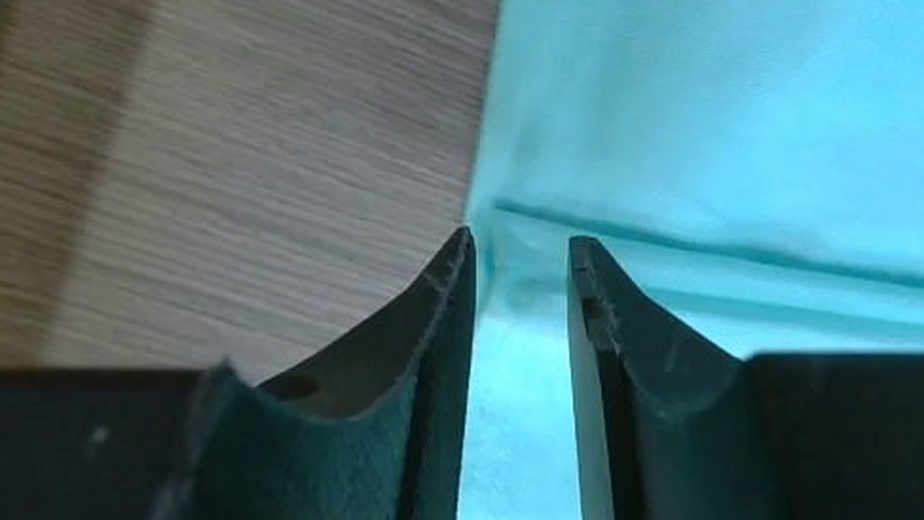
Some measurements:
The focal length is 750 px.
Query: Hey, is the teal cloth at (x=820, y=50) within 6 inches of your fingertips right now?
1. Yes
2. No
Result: 1
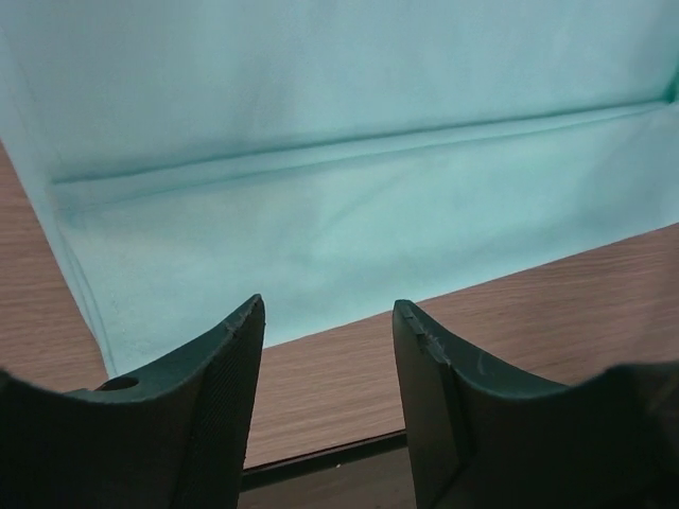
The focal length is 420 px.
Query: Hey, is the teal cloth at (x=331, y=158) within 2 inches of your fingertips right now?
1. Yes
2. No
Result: 2
